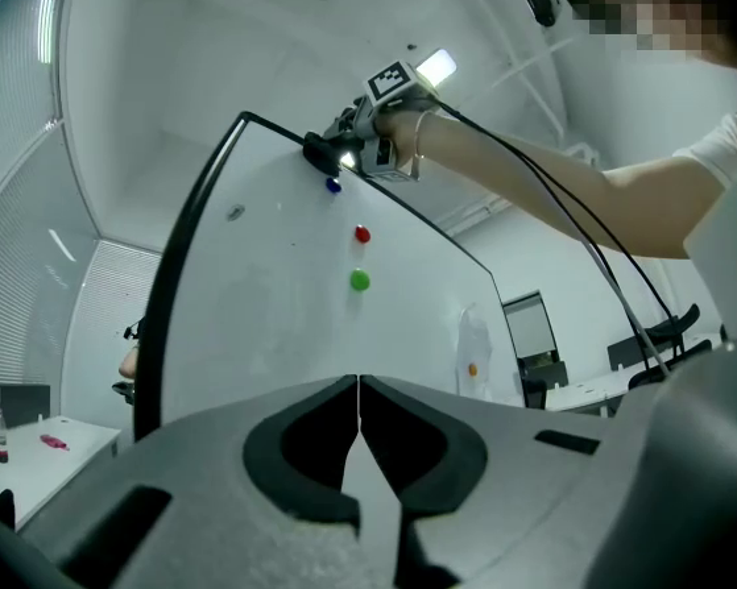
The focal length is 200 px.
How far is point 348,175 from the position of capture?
334 mm

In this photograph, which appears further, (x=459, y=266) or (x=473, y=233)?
(x=473, y=233)

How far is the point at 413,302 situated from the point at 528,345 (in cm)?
245.7

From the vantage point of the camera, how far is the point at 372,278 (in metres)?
0.27

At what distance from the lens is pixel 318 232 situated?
9.23 inches

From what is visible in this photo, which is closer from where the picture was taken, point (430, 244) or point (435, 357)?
point (435, 357)

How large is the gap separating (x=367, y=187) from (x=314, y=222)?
189 millimetres

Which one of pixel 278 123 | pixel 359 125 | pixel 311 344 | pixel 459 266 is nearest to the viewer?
pixel 311 344

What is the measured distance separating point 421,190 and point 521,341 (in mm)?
2380

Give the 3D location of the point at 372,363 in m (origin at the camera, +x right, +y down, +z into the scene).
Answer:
(0.005, 0.079, 0.223)

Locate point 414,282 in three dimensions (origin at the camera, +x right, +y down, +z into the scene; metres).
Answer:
(0.083, -0.021, 0.351)

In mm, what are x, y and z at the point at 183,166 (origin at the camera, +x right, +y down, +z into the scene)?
(-2103, -1448, 1477)

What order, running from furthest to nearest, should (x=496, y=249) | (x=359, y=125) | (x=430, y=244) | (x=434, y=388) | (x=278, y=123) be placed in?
1. (x=496, y=249)
2. (x=278, y=123)
3. (x=430, y=244)
4. (x=434, y=388)
5. (x=359, y=125)

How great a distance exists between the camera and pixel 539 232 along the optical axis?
73.58 inches

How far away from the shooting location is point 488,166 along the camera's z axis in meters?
0.20

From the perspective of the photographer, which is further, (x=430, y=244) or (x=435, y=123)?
(x=430, y=244)

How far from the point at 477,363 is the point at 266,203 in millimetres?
512

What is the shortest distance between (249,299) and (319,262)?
91 mm

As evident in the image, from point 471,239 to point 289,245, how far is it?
2.80 m

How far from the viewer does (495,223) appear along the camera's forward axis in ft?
7.39

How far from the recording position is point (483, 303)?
25.06 inches

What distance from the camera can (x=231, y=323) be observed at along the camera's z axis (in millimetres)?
136

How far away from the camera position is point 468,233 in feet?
8.21
